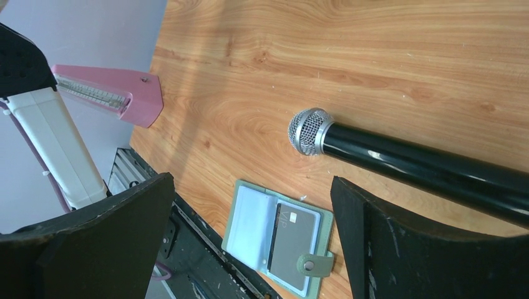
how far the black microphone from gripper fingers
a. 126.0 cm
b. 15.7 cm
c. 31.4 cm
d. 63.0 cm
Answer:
b. 15.7 cm
